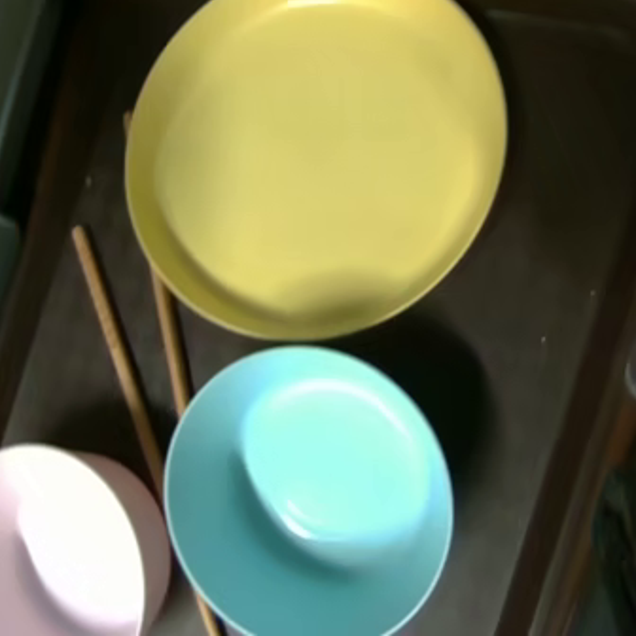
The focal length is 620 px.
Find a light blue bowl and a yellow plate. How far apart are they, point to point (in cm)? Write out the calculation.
Light blue bowl: pixel (307, 468), depth: about 28.5 cm
Yellow plate: pixel (318, 133), depth: about 30.6 cm
Difference across the image: about 16.1 cm
Depth difference = 30.6 - 28.5 = 2.1 cm
Straight-line distance = sqrt(difference across the image^2 + depth difference^2) = sqrt(16.1^2 + 2.1^2) = 16.2 cm
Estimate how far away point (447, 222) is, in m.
0.278
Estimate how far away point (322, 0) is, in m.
0.303
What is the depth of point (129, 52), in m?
0.350
